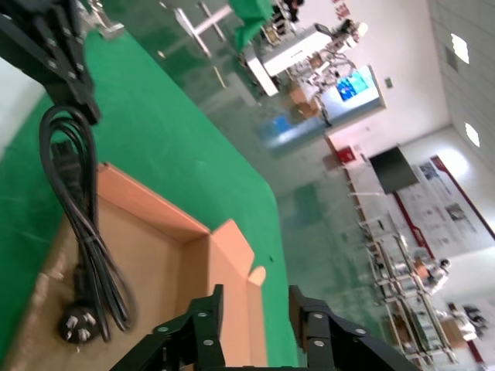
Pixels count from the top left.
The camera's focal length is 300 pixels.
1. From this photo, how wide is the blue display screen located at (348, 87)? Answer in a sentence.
For the blue display screen located at (348, 87), the width is 50.8 cm.
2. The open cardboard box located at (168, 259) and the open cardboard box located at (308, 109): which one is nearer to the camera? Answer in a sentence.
Between the open cardboard box located at (168, 259) and the open cardboard box located at (308, 109), the one closer to the camera is the open cardboard box located at (168, 259).
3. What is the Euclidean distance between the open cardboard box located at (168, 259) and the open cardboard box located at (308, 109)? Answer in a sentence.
Measured in 3D, the distance from the open cardboard box located at (168, 259) to the open cardboard box located at (308, 109) is 571.6 cm.
